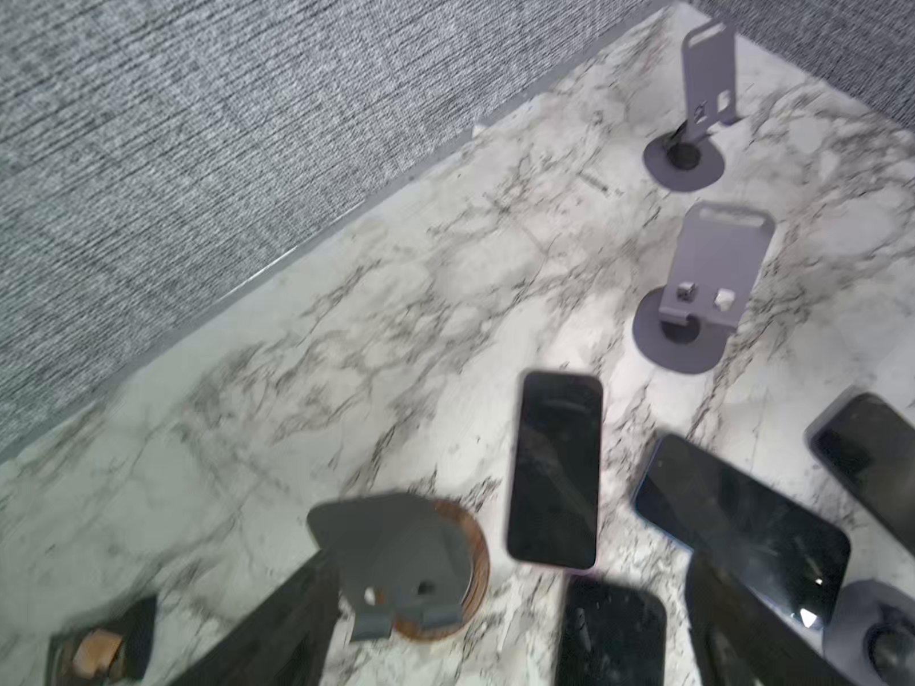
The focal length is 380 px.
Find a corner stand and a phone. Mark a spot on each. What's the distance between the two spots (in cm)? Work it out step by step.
Corner stand: pixel (689, 312), depth ≈ 29.6 cm
Phone: pixel (556, 477), depth ≈ 30.9 cm
Offset across the image ≈ 15.9 cm
Depth offset = 30.9 - 29.6 = 1.3 cm
Distance = √(offset across the image² + depth offset²) = √(15.9² + 1.3²) = 16.0 cm
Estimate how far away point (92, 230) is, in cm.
33.2
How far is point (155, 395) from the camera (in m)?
0.375
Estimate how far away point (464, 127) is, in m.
0.481
